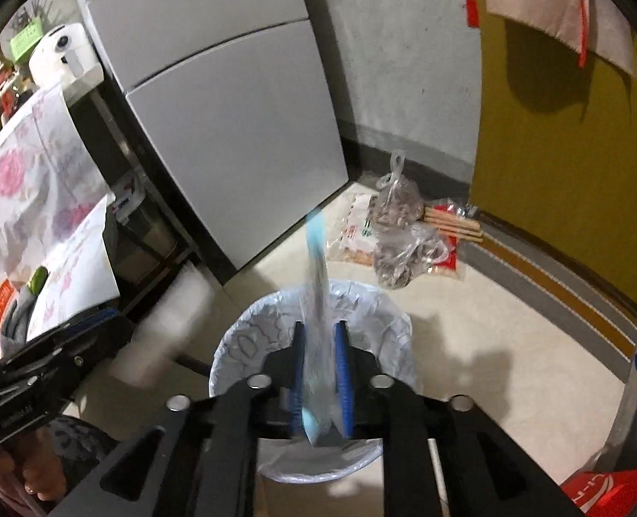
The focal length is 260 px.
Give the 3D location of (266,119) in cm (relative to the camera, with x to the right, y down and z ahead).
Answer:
(-13.3, -35.5, 59.7)

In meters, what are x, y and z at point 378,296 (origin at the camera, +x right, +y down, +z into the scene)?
(0.079, 0.051, 0.343)

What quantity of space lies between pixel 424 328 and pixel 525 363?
28.3 cm

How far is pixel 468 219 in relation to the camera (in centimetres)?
70.8

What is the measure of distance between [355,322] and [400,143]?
24.34 inches

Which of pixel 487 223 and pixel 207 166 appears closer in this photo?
pixel 207 166

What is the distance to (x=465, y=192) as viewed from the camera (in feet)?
2.239

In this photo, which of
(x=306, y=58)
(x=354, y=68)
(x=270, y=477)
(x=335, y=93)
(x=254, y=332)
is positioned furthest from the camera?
(x=335, y=93)

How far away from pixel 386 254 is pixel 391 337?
362 mm

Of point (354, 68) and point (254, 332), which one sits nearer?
point (254, 332)

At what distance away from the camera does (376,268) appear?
680 mm

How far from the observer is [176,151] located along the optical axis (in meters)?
0.486

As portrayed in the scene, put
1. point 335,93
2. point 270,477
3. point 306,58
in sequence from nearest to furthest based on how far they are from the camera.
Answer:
point 270,477 → point 306,58 → point 335,93

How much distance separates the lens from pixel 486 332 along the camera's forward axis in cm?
51.8

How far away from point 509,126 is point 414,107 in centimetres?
29.3

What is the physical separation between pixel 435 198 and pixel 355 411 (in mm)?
857

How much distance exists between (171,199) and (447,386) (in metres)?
0.871

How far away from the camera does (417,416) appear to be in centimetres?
5.9

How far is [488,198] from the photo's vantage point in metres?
0.581

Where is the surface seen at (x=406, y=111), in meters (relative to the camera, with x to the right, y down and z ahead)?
(0.252, -0.425, 0.644)

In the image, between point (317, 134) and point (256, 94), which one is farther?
point (317, 134)

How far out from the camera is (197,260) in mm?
849

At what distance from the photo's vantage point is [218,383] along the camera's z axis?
12.55 inches
